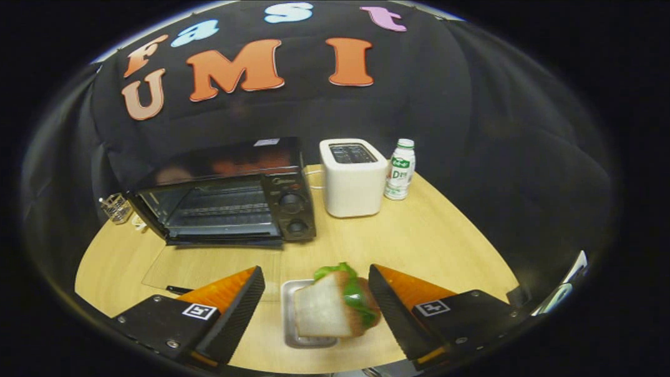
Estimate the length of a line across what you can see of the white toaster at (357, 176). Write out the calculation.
Real size ≈ 12.3 cm
Edges: (324, 180), (387, 173)
Size in pixels = √((387 - 324)² + (180 - 173)²) = 63 px
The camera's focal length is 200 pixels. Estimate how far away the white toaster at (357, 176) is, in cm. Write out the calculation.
Distance = focal length × real size / size in pixels = 200 × 12.3 / 63 = 39.0 cm
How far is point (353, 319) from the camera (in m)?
0.16
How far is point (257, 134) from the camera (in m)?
0.74
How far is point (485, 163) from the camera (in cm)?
61.9
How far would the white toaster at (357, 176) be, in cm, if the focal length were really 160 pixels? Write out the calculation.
Distance = focal length × real size / size in pixels = 160 × 12.3 / 63 = 31.2 cm
